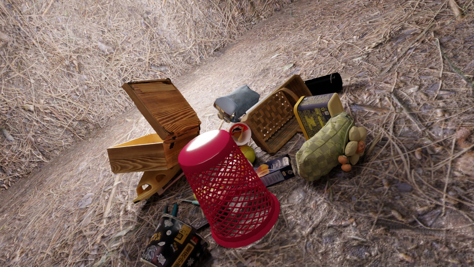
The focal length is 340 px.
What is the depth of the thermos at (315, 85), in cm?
124.1
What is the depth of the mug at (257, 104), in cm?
128.3
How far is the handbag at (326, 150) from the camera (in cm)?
80.9
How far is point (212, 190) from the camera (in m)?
0.931
